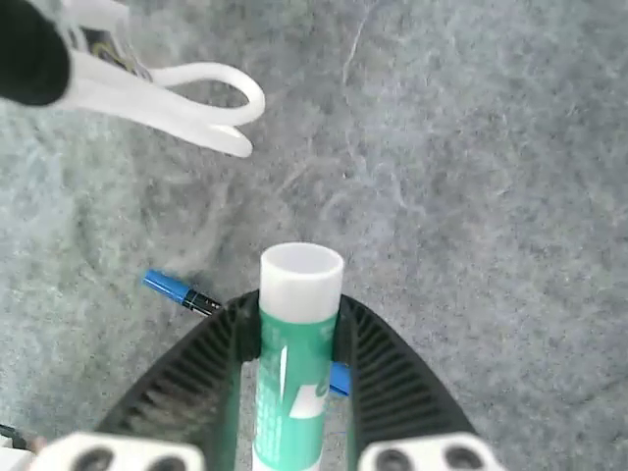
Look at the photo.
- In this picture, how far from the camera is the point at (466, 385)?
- Around 9.4 in.
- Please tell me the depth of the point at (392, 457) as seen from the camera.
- Around 3.0 in.
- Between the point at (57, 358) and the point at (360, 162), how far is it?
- Around 8.1 in.
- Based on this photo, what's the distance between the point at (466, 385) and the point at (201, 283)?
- Around 6.0 in.
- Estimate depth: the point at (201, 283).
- Around 9.5 in.
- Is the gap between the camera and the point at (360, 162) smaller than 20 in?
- Yes.
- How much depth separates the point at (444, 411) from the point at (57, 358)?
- Around 6.6 in.
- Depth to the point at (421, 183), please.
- Around 8.8 in.
